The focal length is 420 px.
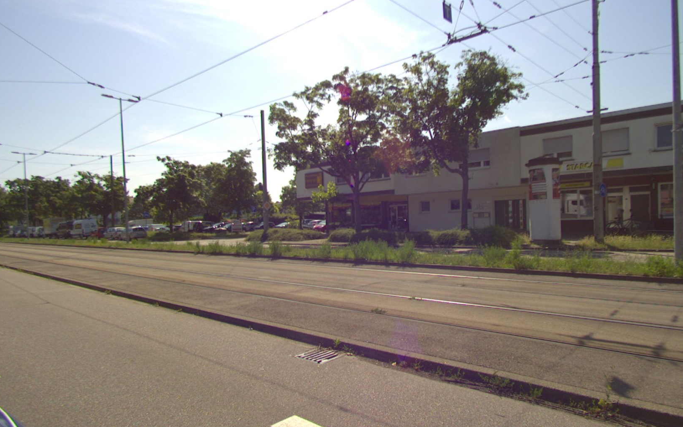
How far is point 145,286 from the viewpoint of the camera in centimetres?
1062

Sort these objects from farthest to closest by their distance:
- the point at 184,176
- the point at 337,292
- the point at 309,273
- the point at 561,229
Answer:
the point at 184,176, the point at 561,229, the point at 309,273, the point at 337,292

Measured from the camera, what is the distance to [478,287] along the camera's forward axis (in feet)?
28.5

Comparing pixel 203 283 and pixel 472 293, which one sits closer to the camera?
pixel 472 293

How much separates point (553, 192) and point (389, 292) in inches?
571

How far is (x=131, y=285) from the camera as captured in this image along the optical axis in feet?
36.2

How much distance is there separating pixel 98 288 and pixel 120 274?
3519 millimetres

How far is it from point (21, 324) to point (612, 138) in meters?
27.3

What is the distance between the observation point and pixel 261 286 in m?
10.00

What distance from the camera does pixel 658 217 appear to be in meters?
23.8

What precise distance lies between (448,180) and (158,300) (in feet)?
82.7

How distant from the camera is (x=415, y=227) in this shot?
3484cm

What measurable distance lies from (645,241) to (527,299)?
14.3m

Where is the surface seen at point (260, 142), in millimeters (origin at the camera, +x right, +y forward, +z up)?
(-6596, 34716, 5619)

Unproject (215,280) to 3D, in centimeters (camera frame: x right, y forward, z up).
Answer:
(-347, 1161, -180)

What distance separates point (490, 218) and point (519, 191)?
2782mm

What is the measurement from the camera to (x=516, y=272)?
33.6ft

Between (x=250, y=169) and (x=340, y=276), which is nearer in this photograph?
(x=340, y=276)

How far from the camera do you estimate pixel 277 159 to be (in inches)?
1079

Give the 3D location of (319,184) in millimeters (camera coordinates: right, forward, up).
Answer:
(-2097, 39631, 2631)

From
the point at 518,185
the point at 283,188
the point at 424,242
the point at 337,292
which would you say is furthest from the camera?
the point at 283,188

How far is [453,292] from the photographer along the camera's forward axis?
816 centimetres

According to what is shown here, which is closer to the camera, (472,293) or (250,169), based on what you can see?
(472,293)
